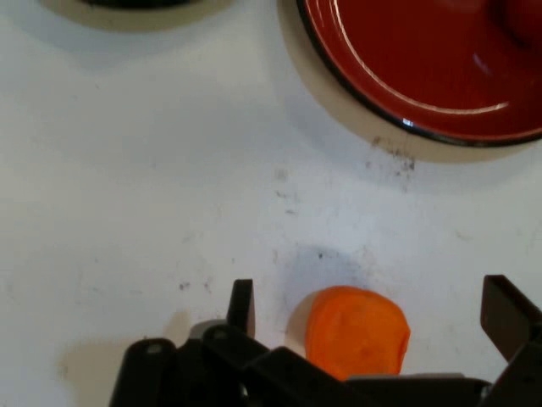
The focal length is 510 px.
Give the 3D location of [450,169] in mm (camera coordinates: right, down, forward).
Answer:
(125, -24, 359)

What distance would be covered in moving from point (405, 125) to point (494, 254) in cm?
11.0

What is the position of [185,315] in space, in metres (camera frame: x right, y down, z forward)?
(-0.056, 0.074, 0.335)

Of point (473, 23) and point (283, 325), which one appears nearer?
point (283, 325)

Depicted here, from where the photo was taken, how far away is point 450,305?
0.345 metres

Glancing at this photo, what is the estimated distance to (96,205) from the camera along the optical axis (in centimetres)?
34.3

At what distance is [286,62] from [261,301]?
0.168 metres

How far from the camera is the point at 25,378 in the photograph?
0.324 m

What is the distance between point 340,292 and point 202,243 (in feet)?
0.325

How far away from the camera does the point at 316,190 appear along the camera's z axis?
13.86 inches

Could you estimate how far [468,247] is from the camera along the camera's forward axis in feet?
1.154

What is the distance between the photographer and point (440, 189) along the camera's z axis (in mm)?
357

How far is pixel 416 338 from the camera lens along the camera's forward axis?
34.0cm

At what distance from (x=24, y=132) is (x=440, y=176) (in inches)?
11.22

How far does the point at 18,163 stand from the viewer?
0.344m

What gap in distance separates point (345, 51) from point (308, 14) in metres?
0.036

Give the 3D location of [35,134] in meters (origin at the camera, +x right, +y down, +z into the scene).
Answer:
(-0.159, -0.046, 0.348)

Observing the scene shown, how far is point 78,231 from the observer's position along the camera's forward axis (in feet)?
1.114

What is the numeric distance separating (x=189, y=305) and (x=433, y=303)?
0.162 metres
